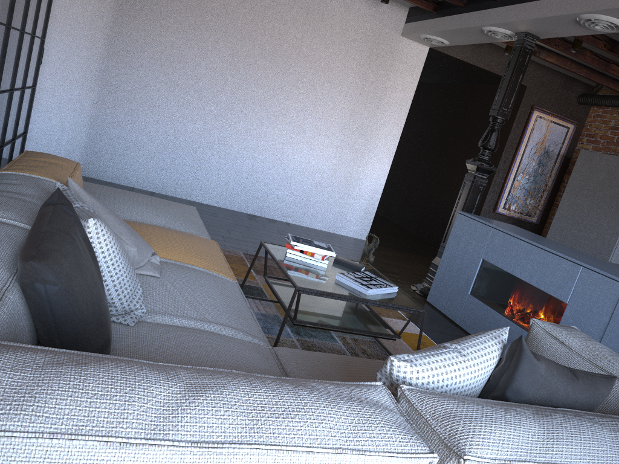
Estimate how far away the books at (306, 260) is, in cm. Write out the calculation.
Edge pixels: (285, 254), (327, 265)
Physical span ≈ 25.8 cm
Span in pixels = √((327 - 285)² + (265 - 254)²) = 43 px
Focal length ≈ 540 px
Depth = focal length × physical span / span in pixels = 540 × 25.8 / 43 = 324.0 cm
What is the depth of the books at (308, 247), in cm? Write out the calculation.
Edge pixels: (288, 241), (335, 253)
Physical span ≈ 29.1 cm
Span in pixels = √((335 - 288)² + (253 - 241)²) = 49 px
Depth = focal length × physical span / span in pixels = 540 × 29.1 / 49 = 320.7 cm
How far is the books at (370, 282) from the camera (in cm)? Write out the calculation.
Edge pixels: (341, 272), (395, 293)
Physical span ≈ 32.1 cm
Span in pixels = √((395 - 341)² + (293 - 272)²) = 58 px
Depth = focal length × physical span / span in pixels = 540 × 32.1 / 58 = 298.9 cm
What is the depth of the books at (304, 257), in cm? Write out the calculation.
Edge pixels: (286, 252), (328, 262)
Physical span ≈ 25.6 cm
Span in pixels = √((328 - 286)² + (262 - 252)²) = 43 px
Depth = focal length × physical span / span in pixels = 540 × 25.6 / 43 = 321.5 cm
